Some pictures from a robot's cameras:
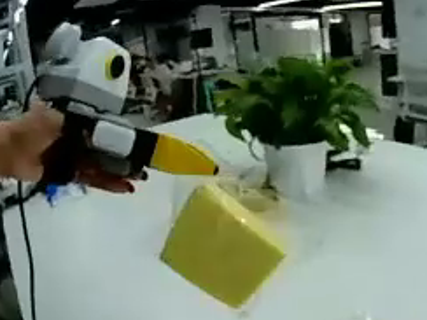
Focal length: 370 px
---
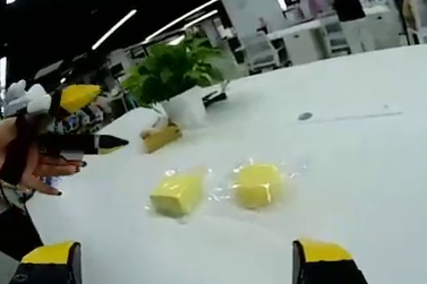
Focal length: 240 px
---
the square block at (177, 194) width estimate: 0.101 meters
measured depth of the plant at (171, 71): 0.770 meters
